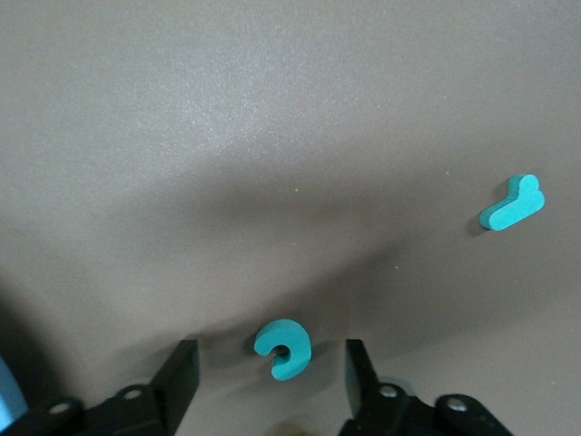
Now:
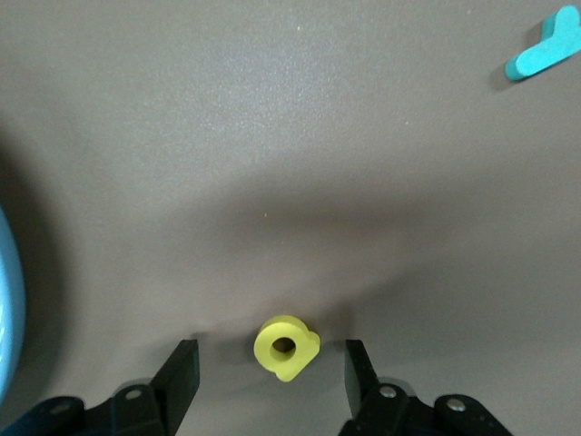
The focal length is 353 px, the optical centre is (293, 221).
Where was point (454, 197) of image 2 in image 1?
[439, 328]
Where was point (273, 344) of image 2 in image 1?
out of view
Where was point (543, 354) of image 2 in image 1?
out of view
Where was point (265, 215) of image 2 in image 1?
[269, 354]
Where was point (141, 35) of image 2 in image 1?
[145, 200]
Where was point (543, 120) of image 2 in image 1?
[512, 260]
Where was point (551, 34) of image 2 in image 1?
[516, 197]
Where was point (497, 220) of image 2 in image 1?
[477, 344]
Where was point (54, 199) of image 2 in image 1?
[61, 352]
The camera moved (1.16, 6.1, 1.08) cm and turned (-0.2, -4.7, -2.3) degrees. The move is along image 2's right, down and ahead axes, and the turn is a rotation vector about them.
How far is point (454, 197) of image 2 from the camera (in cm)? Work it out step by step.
Same point in image 1: (439, 328)
Lens distortion: small
With the camera's turn undone = (439, 328) rotated by (0.2, 4.7, 2.3) degrees = (469, 337)
Shift in y = 337 - 197 = 140 px
Pixels from centre = 337 - 221 = 116 px
Depth = (focal length · move down - pixels from centre · move ahead) / shift = (353 · 6.1 - 116 · 1.08) / 140 = (2153.3 - 125.28) / 140 = 2028.02 / 140 = 14.5 cm
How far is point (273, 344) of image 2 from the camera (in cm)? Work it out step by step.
Same point in image 1: out of view, so can't triangulate
Depth ≈ 15.7 cm
